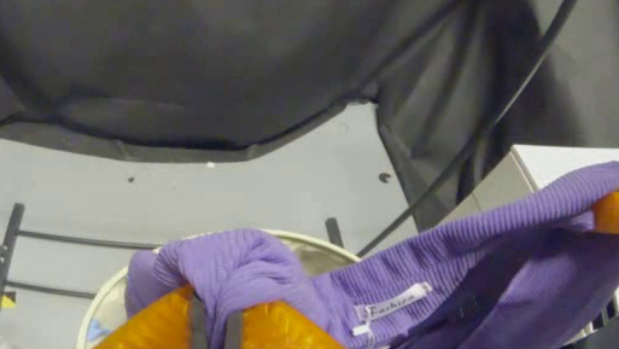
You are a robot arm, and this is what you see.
What's the as-the-crow-flies distance from the surface at <349, 40> to the purple ribbed garment seen at <471, 255>?
Answer:
102.1 cm.
Estimate depth: the purple ribbed garment seen at <471, 255>.
Answer:
21.1 cm.
Give me the depth of the surface at <320, 32>.
Answer:
103.5 cm.
closest to cam between the surface at <432, 300> and the surface at <349, 40>?
Answer:
The surface at <432, 300>.
How far into the scene is the surface at <366, 149>, counting from the camera?
Answer:
143.3 cm.
